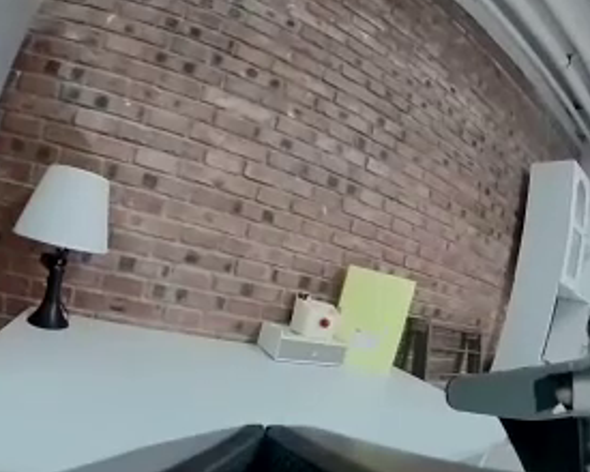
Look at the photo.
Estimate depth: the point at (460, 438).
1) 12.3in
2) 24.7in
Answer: 2) 24.7in
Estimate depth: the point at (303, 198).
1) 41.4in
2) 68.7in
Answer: 1) 41.4in
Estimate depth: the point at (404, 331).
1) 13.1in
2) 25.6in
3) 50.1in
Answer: 3) 50.1in
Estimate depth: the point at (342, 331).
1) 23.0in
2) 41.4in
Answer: 2) 41.4in
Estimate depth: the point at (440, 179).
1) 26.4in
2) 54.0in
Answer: 2) 54.0in
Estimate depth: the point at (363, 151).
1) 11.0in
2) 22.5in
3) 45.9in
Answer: 3) 45.9in
